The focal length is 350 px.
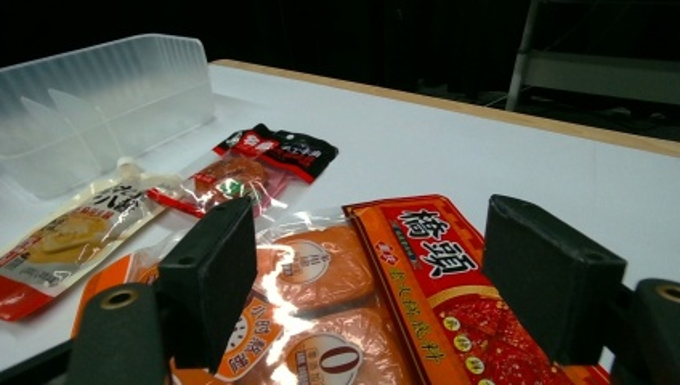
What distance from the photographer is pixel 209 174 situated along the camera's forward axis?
11.99 inches

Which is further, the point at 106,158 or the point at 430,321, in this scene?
the point at 106,158

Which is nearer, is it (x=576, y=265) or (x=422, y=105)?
(x=576, y=265)

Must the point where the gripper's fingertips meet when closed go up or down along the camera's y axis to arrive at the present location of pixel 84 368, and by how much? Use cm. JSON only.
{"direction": "down", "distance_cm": 1.7}

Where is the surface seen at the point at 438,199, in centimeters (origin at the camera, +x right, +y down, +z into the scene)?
(8.1, 0.6, 28.4)

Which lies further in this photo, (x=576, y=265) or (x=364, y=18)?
(x=364, y=18)

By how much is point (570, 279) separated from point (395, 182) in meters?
0.246

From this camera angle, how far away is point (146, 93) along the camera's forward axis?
0.487 m

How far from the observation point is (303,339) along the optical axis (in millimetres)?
171

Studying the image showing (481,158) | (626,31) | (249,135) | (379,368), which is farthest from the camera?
(626,31)

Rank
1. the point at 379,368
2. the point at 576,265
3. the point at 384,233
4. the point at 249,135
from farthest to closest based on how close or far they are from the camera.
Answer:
1. the point at 249,135
2. the point at 384,233
3. the point at 379,368
4. the point at 576,265

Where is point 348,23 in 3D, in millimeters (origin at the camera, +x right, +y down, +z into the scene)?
(44, -782, 1605)

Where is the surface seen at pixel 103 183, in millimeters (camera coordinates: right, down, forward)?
(-222, -8, 326)

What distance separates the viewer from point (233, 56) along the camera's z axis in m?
1.545

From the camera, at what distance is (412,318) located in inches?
7.22

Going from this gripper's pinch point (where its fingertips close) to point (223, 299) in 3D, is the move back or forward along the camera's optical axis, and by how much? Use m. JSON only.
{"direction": "back", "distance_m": 0.037}

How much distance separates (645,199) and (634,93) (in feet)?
4.794

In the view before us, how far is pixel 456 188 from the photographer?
0.298 meters

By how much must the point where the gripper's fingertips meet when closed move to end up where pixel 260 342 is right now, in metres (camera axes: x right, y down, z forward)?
(-0.048, 0.068, 0.060)

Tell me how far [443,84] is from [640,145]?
2.007m

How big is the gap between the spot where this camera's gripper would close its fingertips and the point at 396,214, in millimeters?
153

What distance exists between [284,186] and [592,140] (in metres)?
0.318

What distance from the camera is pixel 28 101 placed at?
1.257 ft

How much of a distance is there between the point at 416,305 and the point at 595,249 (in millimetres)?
134

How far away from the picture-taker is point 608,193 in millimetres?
277

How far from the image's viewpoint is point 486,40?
193.0 centimetres

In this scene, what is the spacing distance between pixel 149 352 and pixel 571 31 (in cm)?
199.3
